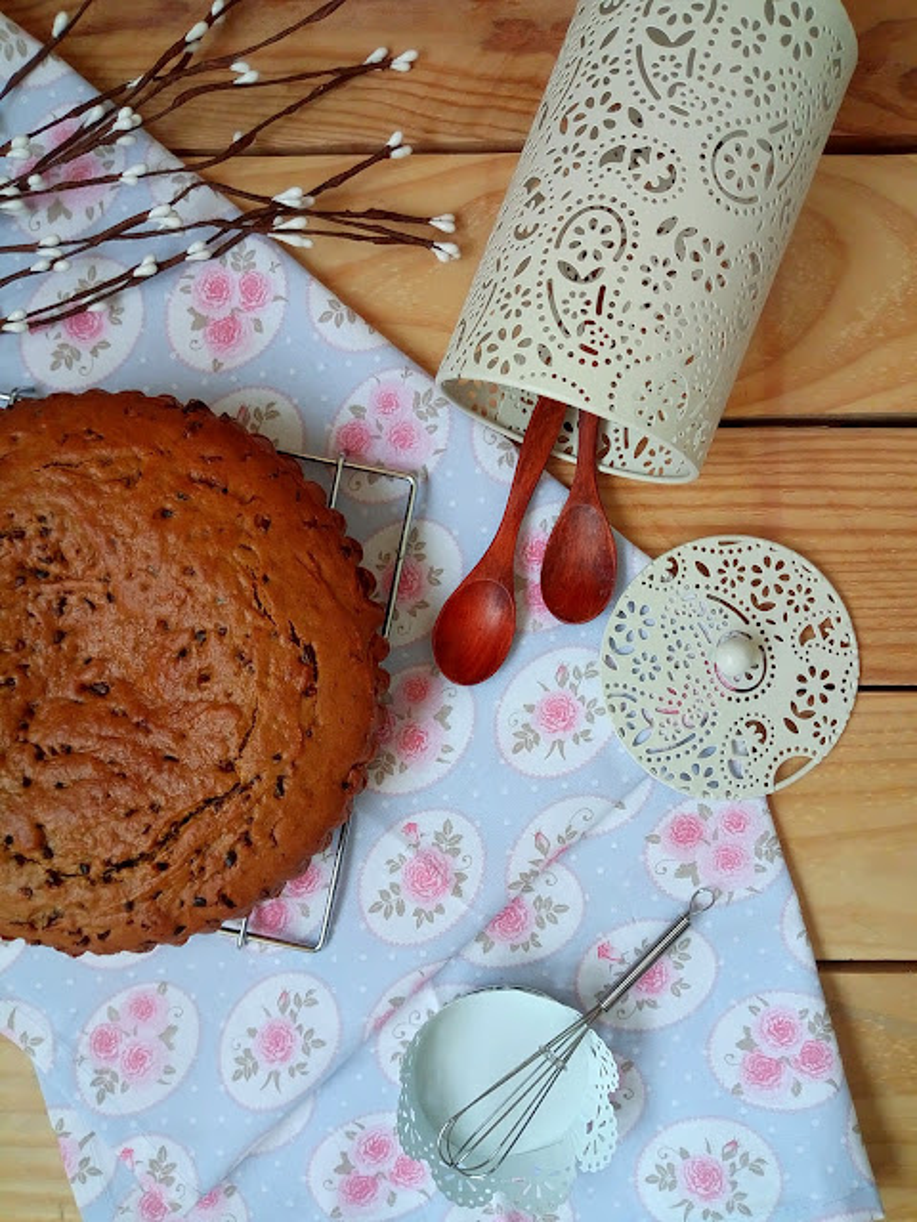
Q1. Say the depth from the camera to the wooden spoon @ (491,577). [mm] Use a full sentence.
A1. The wooden spoon @ (491,577) has a depth from the camera of 778 mm.

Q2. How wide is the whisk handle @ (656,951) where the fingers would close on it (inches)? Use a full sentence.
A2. For the whisk handle @ (656,951), the width is 0.2 in.

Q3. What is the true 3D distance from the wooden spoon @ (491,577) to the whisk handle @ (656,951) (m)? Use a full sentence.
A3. In the real scene, the wooden spoon @ (491,577) and the whisk handle @ (656,951) are separated by 0.177 m, point to point.

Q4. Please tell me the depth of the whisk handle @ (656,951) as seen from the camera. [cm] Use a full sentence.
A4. The whisk handle @ (656,951) has a depth from the camera of 77.8 cm.

